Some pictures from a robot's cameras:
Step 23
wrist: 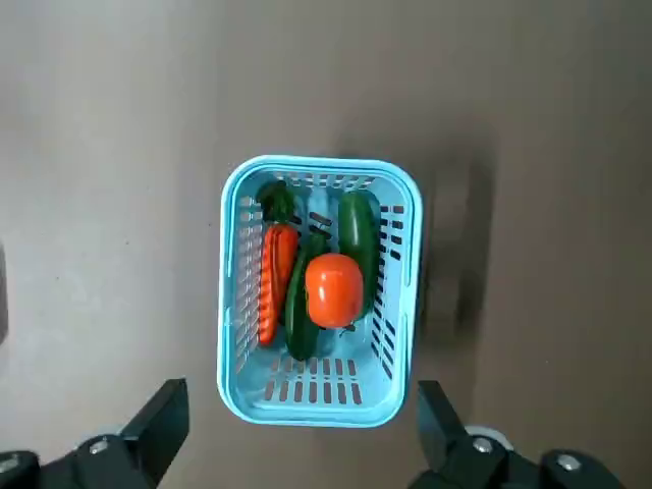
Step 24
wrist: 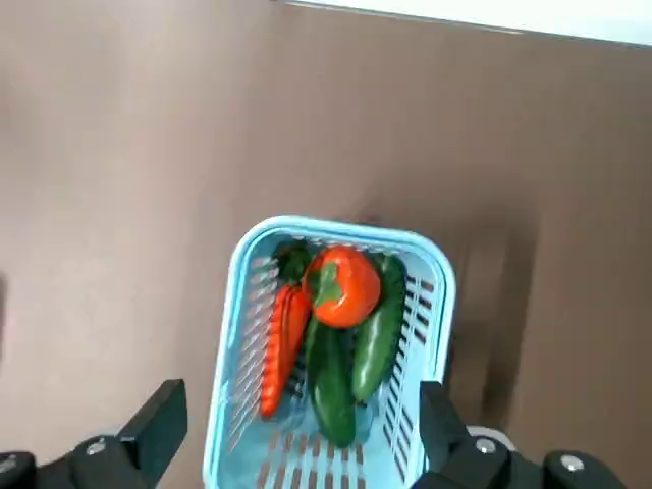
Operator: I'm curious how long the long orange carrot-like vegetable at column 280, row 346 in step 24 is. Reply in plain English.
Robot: The longest visible dimension of the long orange carrot-like vegetable at column 280, row 346 in step 24 is 16.8 centimetres.
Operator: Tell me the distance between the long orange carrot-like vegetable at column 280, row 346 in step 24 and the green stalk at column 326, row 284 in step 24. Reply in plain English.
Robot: The segment joining the long orange carrot-like vegetable at column 280, row 346 in step 24 and the green stalk at column 326, row 284 in step 24 has a length of 10.3 centimetres.
